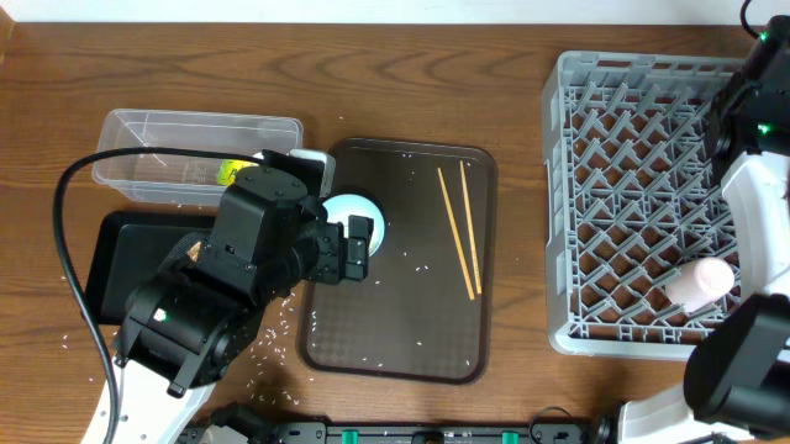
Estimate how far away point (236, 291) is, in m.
0.439
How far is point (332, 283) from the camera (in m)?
0.557
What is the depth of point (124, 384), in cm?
39.3
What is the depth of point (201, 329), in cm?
39.3
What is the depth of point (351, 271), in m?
0.569
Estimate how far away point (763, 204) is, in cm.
50.7
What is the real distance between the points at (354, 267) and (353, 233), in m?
0.034
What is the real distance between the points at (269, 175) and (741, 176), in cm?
44.4
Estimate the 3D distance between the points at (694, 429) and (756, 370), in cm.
11.6
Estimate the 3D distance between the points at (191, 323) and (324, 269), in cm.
17.8
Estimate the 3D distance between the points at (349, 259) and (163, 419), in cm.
23.2
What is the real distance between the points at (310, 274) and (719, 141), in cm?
43.6
